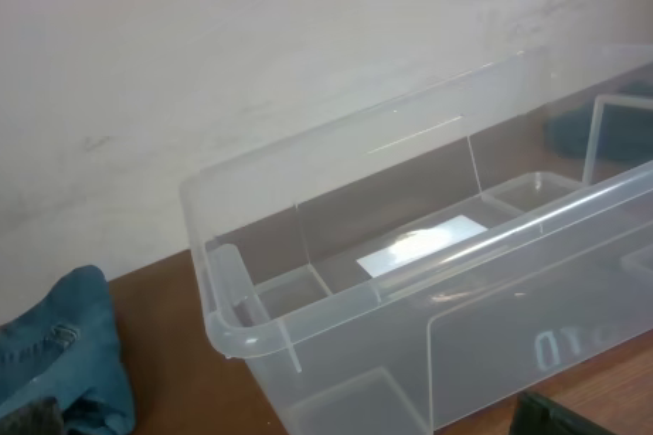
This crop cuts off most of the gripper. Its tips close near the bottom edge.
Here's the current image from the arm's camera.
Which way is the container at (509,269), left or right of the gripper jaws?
Right.
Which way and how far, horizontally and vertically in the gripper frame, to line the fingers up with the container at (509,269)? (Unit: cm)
Right by 11.4 centimetres, then down by 4.0 centimetres.
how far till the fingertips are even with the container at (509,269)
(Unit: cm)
14.2 centimetres.
